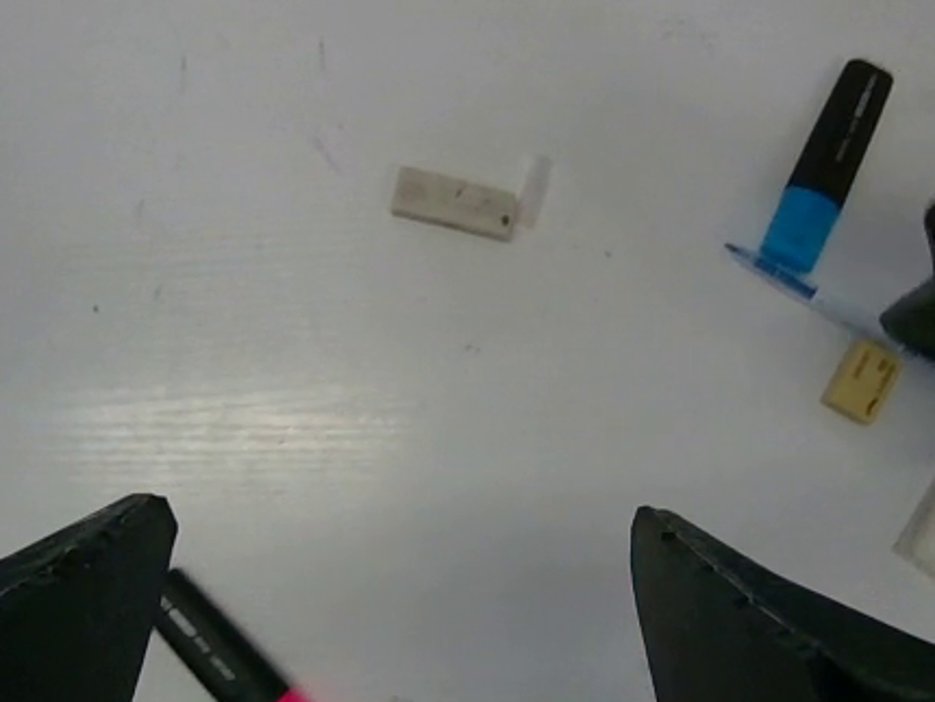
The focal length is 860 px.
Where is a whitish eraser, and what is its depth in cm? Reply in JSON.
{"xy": [462, 201], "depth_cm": 38.1}
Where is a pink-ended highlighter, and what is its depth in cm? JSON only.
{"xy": [240, 674], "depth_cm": 35.9}
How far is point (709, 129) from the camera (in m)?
0.40
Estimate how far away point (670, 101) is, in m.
0.40
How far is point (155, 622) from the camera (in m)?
0.36
